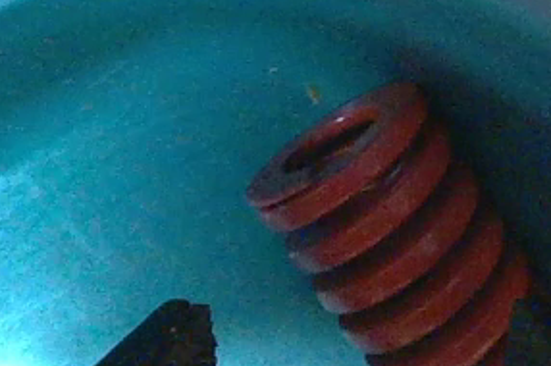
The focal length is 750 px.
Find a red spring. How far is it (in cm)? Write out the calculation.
Location: (386, 222)
Edge pixels: (349, 336), (502, 228)
Apparent size = sqrt((502 - 349)**2 + (336 - 228)**2) = 187 px
True size ~ 2.6 cm
Depth = focal length * true size / apparent size = 750 * 2.6 / 187 = 10.4 cm
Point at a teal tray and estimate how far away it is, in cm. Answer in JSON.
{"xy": [4, 155], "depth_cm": 11.1}
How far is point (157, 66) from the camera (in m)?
0.11
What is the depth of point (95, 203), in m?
0.12
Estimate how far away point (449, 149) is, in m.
0.10
